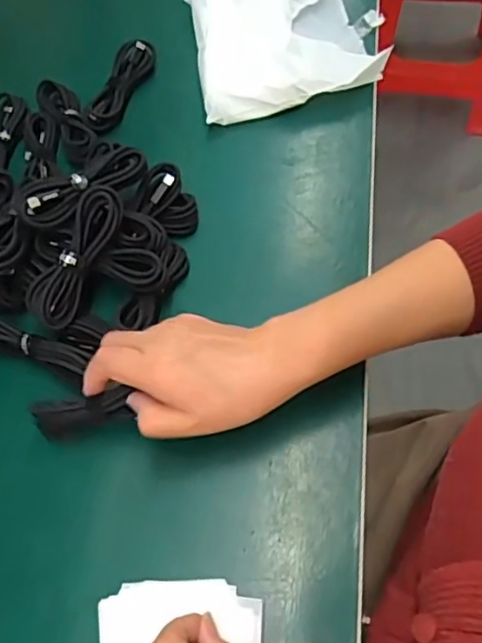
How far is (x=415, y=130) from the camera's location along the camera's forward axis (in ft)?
5.08

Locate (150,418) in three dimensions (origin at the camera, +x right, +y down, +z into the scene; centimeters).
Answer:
(-5.7, 6.2, 35.4)

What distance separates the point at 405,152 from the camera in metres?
1.55

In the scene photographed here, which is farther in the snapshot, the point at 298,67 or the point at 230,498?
the point at 298,67

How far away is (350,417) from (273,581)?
124 mm

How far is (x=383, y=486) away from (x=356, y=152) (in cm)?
29.6

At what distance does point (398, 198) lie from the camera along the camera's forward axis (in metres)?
1.56

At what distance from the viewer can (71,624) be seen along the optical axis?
1.184 feet

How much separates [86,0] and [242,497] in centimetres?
62.1

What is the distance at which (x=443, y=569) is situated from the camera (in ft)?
0.83

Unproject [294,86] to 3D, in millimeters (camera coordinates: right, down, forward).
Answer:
(48, -212, 540)

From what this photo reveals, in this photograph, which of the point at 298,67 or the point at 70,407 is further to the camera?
the point at 298,67

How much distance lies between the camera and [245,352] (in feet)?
1.19

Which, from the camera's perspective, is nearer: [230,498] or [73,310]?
[230,498]

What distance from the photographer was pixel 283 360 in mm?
357

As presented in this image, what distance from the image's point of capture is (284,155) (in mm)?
537

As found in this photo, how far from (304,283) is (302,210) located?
0.06 meters

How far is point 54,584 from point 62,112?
0.43 m

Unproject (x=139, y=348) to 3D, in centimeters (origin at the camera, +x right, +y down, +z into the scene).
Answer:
(-6.4, 1.8, 35.9)

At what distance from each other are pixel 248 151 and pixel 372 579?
1.238 ft

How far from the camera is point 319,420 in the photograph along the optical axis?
40.8 centimetres

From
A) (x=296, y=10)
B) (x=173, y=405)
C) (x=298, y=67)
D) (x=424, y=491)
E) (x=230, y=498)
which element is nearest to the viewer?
(x=173, y=405)

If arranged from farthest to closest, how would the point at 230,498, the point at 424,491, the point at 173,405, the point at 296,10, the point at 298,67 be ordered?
the point at 296,10 > the point at 298,67 > the point at 424,491 > the point at 230,498 > the point at 173,405
